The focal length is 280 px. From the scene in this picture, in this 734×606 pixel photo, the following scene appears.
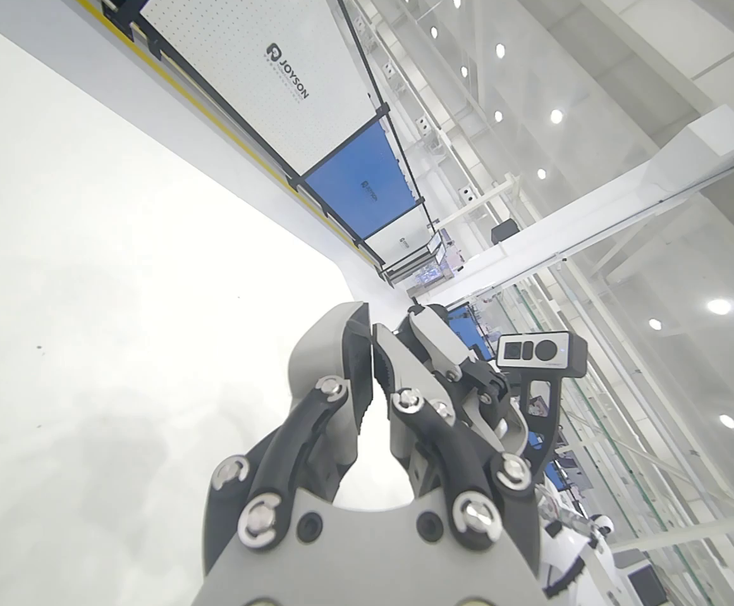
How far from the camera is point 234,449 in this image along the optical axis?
25.4 cm

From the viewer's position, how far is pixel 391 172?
2.27 meters

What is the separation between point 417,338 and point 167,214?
30.6 centimetres

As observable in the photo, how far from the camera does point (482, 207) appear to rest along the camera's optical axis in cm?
458.9

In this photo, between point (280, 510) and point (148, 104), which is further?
point (148, 104)

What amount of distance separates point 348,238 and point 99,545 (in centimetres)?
278.8

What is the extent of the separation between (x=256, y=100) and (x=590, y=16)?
12.294ft

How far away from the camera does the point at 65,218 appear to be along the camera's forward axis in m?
0.21

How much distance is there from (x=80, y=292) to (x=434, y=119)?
552.8 centimetres

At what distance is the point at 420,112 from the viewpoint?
4.63 meters

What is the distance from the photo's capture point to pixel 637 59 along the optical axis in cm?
283.8

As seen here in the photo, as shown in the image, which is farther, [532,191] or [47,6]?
[532,191]

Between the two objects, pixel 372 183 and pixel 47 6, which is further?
pixel 372 183

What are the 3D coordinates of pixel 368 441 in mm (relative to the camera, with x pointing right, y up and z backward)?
(3, -240, -479)

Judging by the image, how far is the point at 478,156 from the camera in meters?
4.64

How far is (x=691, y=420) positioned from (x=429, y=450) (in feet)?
18.23

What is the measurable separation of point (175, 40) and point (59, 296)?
1.70 m

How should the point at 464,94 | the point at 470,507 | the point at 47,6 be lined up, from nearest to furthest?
the point at 470,507
the point at 47,6
the point at 464,94

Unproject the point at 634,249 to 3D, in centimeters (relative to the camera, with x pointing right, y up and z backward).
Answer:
(328.7, 65.0, -352.1)

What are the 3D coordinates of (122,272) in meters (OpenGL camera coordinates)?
(-0.207, 0.026, -0.237)

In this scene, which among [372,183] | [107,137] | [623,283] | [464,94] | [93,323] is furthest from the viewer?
[464,94]

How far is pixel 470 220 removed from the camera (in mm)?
4603

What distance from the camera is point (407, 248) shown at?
3.43 meters
